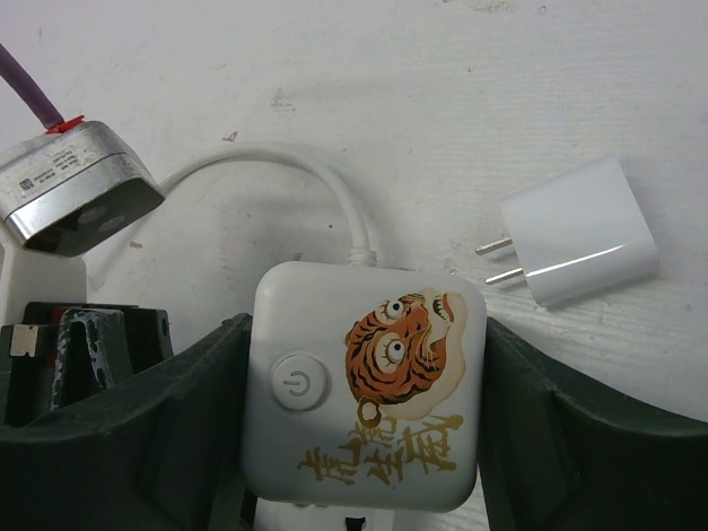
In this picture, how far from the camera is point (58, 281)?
The camera is 18 cm from point (58, 281).
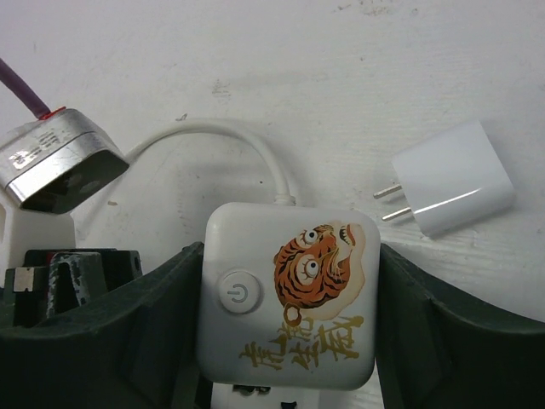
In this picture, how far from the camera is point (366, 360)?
The camera is 11 cm from point (366, 360).
